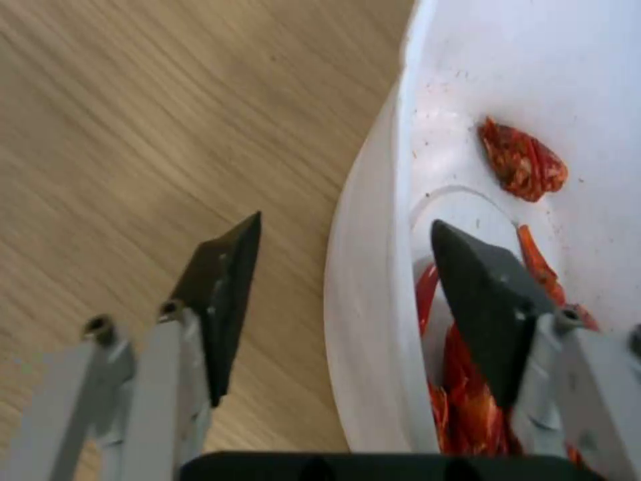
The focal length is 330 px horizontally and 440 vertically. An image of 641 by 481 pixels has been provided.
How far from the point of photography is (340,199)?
17.4 centimetres

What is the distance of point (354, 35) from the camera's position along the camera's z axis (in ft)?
0.675

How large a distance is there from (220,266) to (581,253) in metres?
0.211

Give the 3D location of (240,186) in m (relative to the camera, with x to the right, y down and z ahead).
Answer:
(-0.040, -0.021, 0.164)

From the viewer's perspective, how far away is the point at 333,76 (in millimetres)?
195

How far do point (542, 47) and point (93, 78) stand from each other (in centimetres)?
22.5

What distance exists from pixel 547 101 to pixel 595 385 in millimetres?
159

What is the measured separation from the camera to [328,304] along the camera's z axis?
157 mm

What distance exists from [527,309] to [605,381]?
0.074 ft

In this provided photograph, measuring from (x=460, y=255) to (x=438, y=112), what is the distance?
4.18 inches

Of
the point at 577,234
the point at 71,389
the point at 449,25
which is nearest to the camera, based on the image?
the point at 71,389

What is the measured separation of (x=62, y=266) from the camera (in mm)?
132

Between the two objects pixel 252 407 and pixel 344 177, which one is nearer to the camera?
pixel 252 407

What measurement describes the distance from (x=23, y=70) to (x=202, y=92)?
0.238ft

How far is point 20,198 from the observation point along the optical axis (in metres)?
0.131

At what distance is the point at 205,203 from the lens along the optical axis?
0.513ft

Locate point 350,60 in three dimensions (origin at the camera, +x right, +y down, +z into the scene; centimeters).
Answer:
(1.9, -8.4, 20.1)

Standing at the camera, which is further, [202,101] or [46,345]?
[202,101]

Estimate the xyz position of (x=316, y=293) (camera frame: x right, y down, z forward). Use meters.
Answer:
(-0.002, 0.020, 0.168)

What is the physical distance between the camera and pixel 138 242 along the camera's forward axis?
0.470 ft

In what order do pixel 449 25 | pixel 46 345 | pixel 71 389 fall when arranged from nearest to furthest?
pixel 71 389 → pixel 46 345 → pixel 449 25

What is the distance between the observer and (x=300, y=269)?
0.168m
